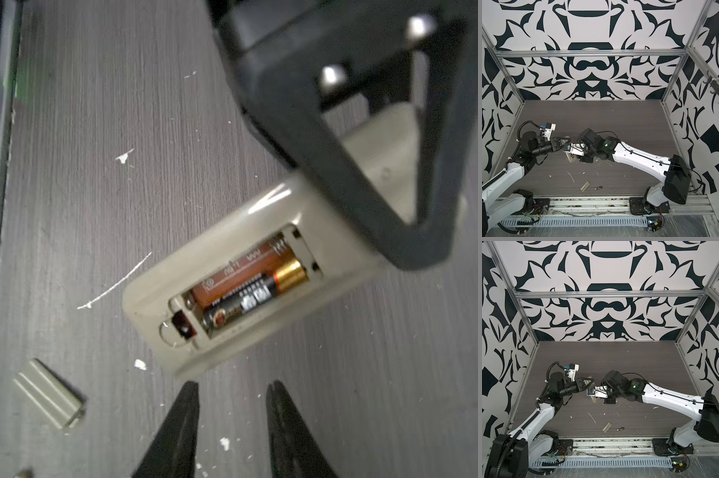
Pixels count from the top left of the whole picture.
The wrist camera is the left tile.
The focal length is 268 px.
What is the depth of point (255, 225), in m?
0.097
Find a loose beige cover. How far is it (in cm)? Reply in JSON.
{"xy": [49, 393], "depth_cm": 22.0}
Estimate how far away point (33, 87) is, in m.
0.270
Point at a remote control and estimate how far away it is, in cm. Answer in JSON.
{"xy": [155, 285], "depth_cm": 10.5}
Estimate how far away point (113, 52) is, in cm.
29.9
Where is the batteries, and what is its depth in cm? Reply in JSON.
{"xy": [254, 296], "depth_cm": 10.3}
